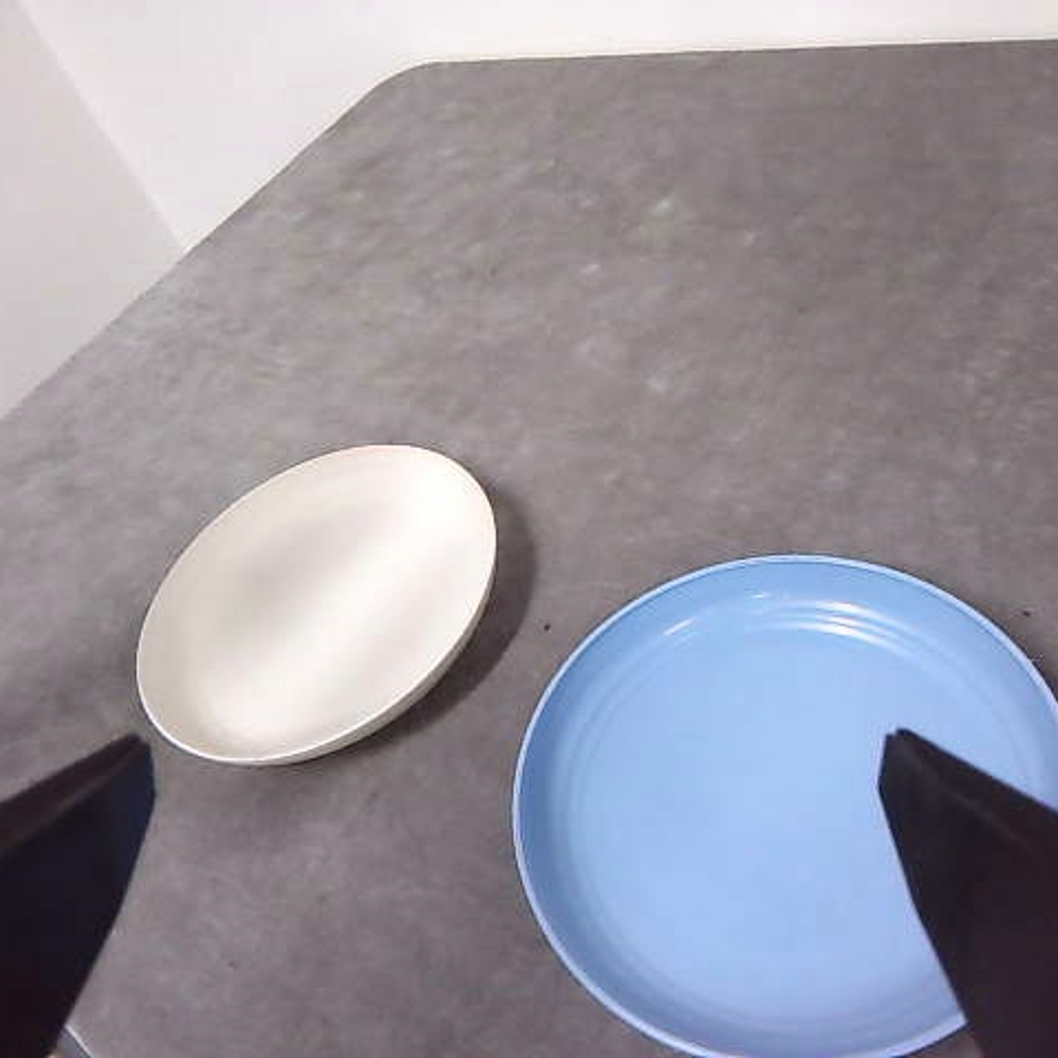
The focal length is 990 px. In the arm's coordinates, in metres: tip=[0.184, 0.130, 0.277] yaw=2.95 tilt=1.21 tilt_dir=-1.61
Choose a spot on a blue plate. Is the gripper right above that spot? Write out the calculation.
Blue plate: at (785, 794)
Spot straight below the gripper: below the image
Offset right in the image: about 0.012 m
Offset up in the image: about 0.136 m
Image right, in the arm's axes = (cos(yaw), sin(yaw)) = (cos(2.95), sin(2.95)) = (-0.982, 0.190)
Image up, in the arm's axes = (-sin(yaw), cos(yaw)) = (-0.190, -0.982)
Move = offset right * image right + offset up * image up = 0.012 * (-0.982, 0.190) + 0.136 * (-0.190, -0.982) = (-0.038, -0.131) m
Goal = tip + move = (0.184, 0.130) + (-0.038, -0.131) = (0.146, -0.001) m
Length of the move = sqrt((-0.038)^2 + (-0.131)^2) = 0.136 m
Lined up (within 0.02 m)? 0.136 >= 0.02, so no
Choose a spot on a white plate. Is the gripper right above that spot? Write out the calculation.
White plate: at (318, 600)
Spot straight below the gripper: below the image
Offset right in the image: about -0.208 m
Offset up in the image: about 0.293 m
Image right, in the arm's axes = (cos(yaw), sin(yaw)) = (cos(2.95), sin(2.95)) = (-0.982, 0.190)
Image up, in the arm's axes = (-sin(yaw), cos(yaw)) = (-0.190, -0.982)
Move = offset right * image right + offset up * image up = -0.208 * (-0.982, 0.190) + 0.293 * (-0.190, -0.982) = (0.149, -0.327) m
Goal = tip + move = (0.184, 0.130) + (0.149, -0.327) = (0.333, -0.197) m
Length of the move = sqrt(0.149^2 + (-0.327)^2) = 0.359 m
Lined up (within 0.02 m)? 0.359 >= 0.02, so no
